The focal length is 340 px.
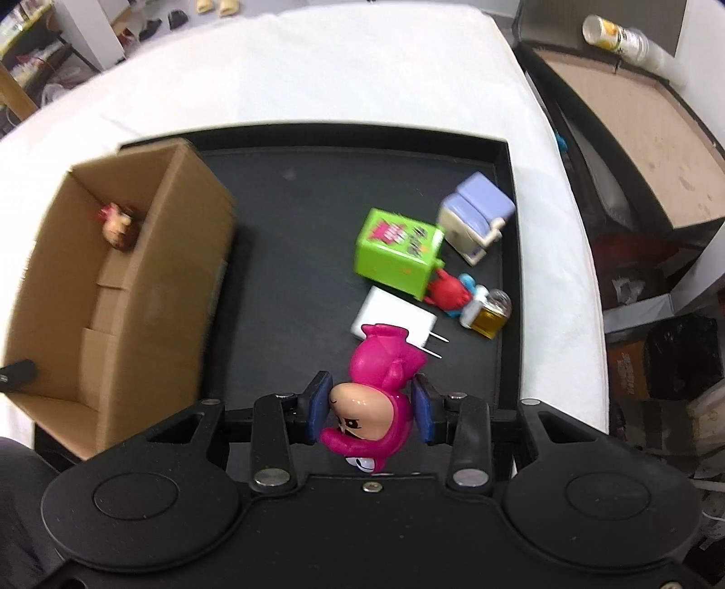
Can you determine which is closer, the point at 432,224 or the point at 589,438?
the point at 589,438

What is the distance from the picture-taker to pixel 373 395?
12.3 cm

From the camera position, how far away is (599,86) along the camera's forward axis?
354mm

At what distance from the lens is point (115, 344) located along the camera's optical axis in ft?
0.444

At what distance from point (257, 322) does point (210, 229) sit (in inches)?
2.97

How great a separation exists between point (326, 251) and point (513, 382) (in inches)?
6.41

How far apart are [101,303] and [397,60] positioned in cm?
40.2

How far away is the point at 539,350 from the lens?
22.0 cm

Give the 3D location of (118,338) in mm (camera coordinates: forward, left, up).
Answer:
(137, 131, -21)

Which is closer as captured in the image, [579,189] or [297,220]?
[297,220]

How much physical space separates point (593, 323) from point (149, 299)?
308 millimetres

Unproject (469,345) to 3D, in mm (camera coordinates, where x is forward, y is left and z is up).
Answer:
(228, -68, -33)

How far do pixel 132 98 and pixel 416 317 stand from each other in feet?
1.674

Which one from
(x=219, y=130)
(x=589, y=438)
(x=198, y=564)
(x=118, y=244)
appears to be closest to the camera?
(x=198, y=564)

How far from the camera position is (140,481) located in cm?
4.6

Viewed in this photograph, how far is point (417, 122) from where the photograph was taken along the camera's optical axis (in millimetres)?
290

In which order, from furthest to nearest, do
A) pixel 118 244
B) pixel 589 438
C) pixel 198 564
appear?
1. pixel 118 244
2. pixel 589 438
3. pixel 198 564

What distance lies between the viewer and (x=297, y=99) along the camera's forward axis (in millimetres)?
308

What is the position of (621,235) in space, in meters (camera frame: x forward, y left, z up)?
(0.300, -0.280, 0.071)

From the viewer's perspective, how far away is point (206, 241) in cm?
20.9

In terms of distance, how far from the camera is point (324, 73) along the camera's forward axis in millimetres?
319

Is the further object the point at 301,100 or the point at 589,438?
the point at 301,100

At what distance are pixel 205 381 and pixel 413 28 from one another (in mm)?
476
